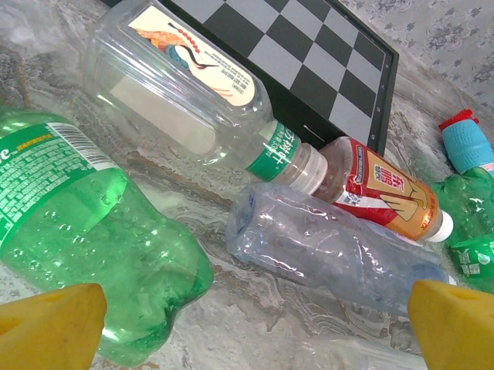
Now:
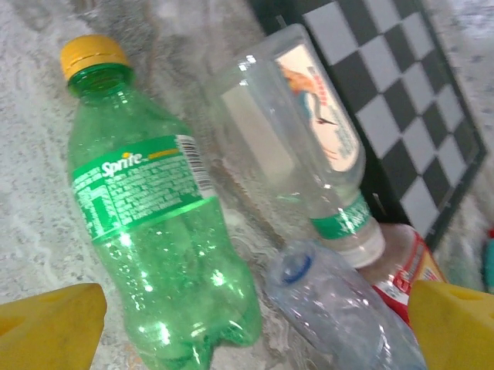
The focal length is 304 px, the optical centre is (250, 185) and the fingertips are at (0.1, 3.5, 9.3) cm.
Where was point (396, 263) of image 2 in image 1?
[344, 172]
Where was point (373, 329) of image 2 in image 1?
[345, 238]
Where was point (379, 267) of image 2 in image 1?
[330, 183]
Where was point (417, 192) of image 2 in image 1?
[343, 108]
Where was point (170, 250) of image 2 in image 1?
[83, 232]
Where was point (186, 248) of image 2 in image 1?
[103, 225]
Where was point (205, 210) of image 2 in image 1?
[106, 181]
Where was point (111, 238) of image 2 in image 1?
[10, 243]
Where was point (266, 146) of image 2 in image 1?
[162, 112]
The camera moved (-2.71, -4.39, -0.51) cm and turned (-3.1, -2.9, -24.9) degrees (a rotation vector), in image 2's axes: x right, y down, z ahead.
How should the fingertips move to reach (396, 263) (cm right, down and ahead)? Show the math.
Same point in image 1: (344, 172)
Lens distortion: small
With the camera's turn undone = (344, 172) rotated by (3.1, 2.9, 24.9) degrees = (361, 201)
Parallax in y = 201 − 263 = -62 px
Pixels from centre = 201 − 185 = 16 px
Depth = (focal length × move down − pixels from centre × move ahead) ÷ parallax = (304 × (-4.39) − 16 × (-0.51)) ÷ (-62) = (-1334.56 − (-8.16)) ÷ (-62) = -1326.4 ÷ (-62) = 21.4 cm
Right of the camera = (x − centre x) × depth ÷ focal length = (396 − 250) × 21.4 ÷ 304 = 10.3 cm
Down from the camera = (y − centre y) × depth ÷ focal length = (263 − 185) × 21.4 ÷ 304 = 5.5 cm
From the fingertips = (right, down, depth) − fingertips = (10.3, 5.5, 21.4) − (0.1, 3.5, 9.3) = (10.2, 2.0, 12.1) cm
Would the fingertips close on that exact spot? no
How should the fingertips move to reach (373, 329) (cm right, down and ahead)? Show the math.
Same point in image 1: (345, 238)
Lens distortion: small
With the camera's turn undone = (345, 238) rotated by (3.1, 2.9, 24.9) degrees = (333, 261)
Parallax in y = 261 − 329 = -68 px
Pixels from centre = 261 − 185 = 76 px
Depth = (focal length × move down − pixels from centre × move ahead) ÷ parallax = (304 × (-4.39) − 76 × (-0.51)) ÷ (-68) = (-1334.56 − (-38.76)) ÷ (-68) = -1295.8 ÷ (-68) = 19.1 cm
Right of the camera ≈ 7.8 cm
Down from the camera ≈ 9.1 cm
From the fingertips = (right, down, depth) − fingertips = (7.8, 9.1, 19.1) − (0.1, 3.5, 9.3) = (7.7, 5.6, 9.8) cm
Would the fingertips close on that exact spot? no
